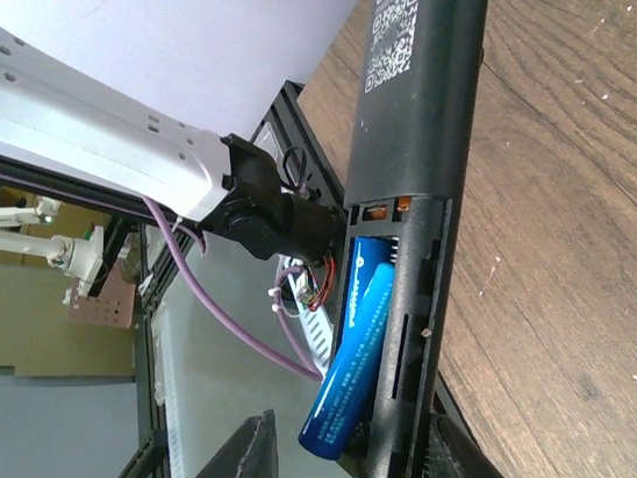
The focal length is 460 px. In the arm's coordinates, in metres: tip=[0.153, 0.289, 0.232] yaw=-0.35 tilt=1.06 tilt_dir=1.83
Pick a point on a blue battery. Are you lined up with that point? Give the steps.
Blue battery: pixel (355, 349)
Where the gripper would land if it went straight down: (369, 442)
Gap right in the picture ≈ 0.002 m
Gap up in the picture ≈ 0.019 m
Picture right, in the arm's axes = (cos(yaw), sin(yaw)) = (cos(-0.35), sin(-0.35)) = (0.939, -0.343)
Picture up, in the arm's axes = (-sin(yaw), cos(yaw)) = (0.343, 0.939)
Move = gap right × picture right + gap up × picture up = 0.002 × (0.939, -0.343) + 0.019 × (0.343, 0.939) = (0.008, 0.017) m
New position = tip + move = (0.153, 0.289) + (0.008, 0.017) = (0.161, 0.306) m
Length of the move = √(0.008² + 0.017²) = 0.019 m
Lined up (within 0.02 m)? 0.019 < 0.02, so yes
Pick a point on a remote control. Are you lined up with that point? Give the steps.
Remote control: pixel (417, 106)
Where the gripper would land if it went straight down: (369, 442)
Gap right in the picture ≈ 0.027 m
Gap up in the picture ≈ 0.064 m
Picture right, in the arm's axes = (cos(yaw), sin(yaw)) = (cos(-0.35), sin(-0.35)) = (0.939, -0.343)
Picture up, in the arm's axes = (-sin(yaw), cos(yaw)) = (0.343, 0.939)
Move = gap right × picture right + gap up × picture up = 0.027 × (0.939, -0.343) + 0.064 × (0.343, 0.939) = (0.047, 0.051) m
New position = tip + move = (0.153, 0.289) + (0.047, 0.051) = (0.200, 0.340) m
Length of the move = √(0.047² + 0.051²) = 0.069 m
Lined up (within 0.02 m)? 0.069 ≥ 0.02, so no
